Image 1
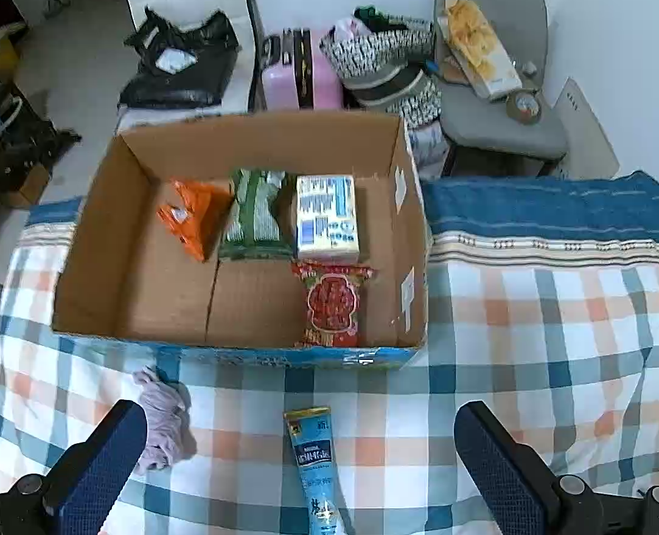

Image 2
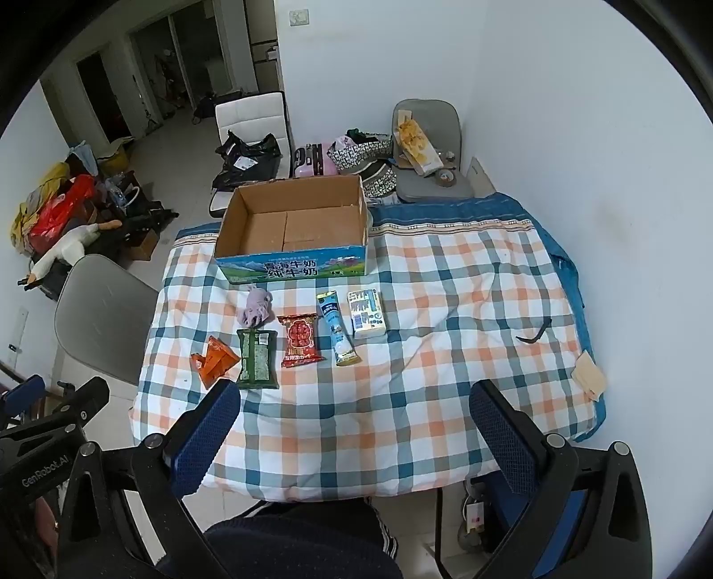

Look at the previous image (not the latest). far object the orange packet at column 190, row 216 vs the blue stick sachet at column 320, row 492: The orange packet.
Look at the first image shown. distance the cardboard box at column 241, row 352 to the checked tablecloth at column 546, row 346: 12.6 inches.
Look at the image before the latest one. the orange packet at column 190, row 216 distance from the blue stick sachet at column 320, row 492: 12.1 inches.
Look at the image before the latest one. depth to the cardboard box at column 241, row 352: 10.9 inches.
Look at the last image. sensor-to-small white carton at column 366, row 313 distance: 21.1 inches.
